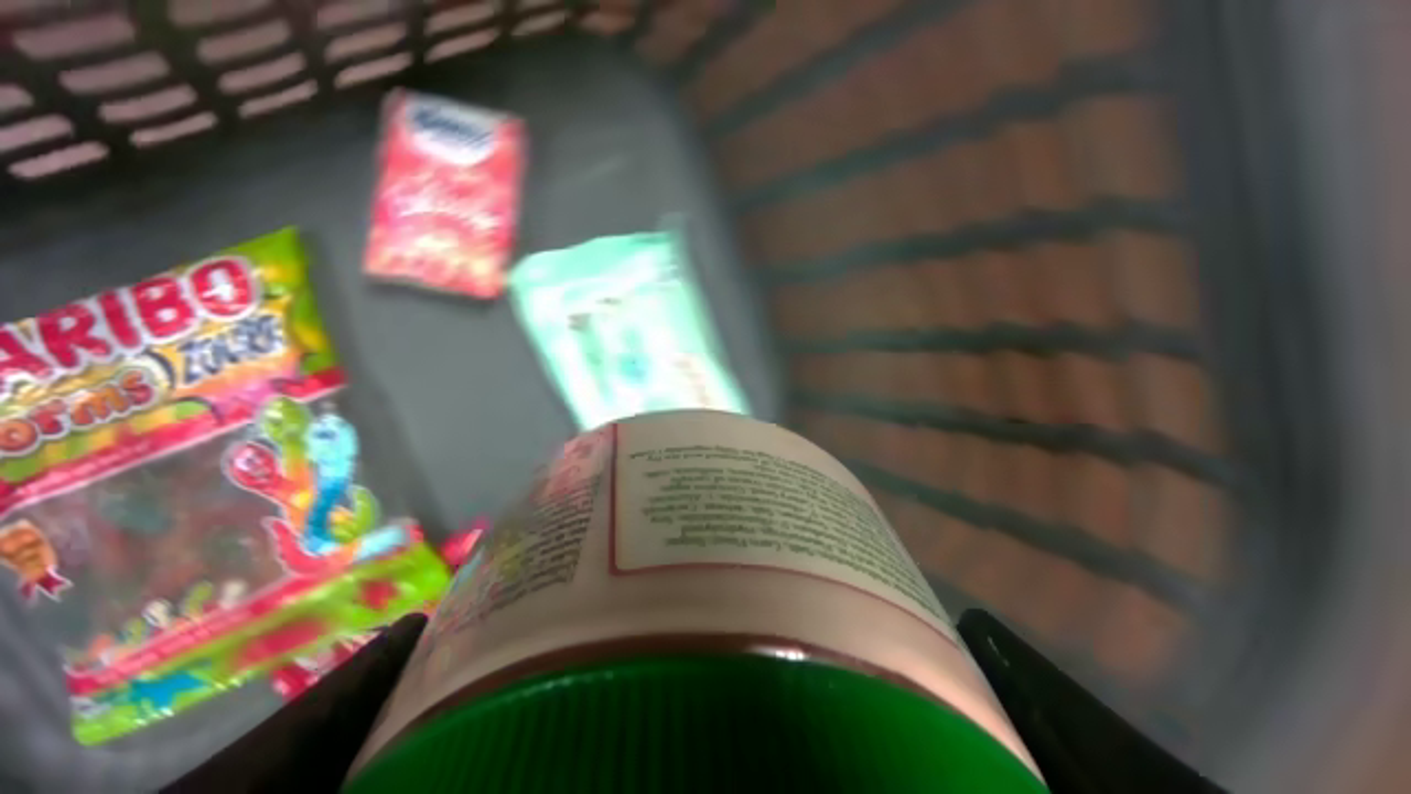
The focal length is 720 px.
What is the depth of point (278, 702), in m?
0.301
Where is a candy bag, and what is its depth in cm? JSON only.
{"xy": [179, 442], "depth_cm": 25.7}
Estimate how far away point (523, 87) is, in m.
0.315
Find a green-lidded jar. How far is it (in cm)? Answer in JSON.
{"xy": [695, 541], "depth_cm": 7.2}
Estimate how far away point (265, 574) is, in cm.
27.9
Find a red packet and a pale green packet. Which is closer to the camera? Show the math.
Red packet: at (448, 197), depth: about 28.2 cm
Pale green packet: at (629, 331), depth: about 32.5 cm
Comparison: 28.2 < 32.5
Closer: red packet
